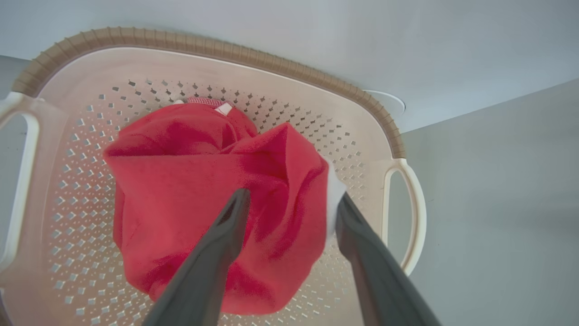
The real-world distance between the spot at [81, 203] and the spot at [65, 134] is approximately 6.1cm.
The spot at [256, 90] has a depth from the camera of 20.9cm.
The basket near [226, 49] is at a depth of 17.4cm.
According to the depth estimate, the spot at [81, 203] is 18.6cm from the camera.
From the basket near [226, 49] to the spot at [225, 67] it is 1.8cm.
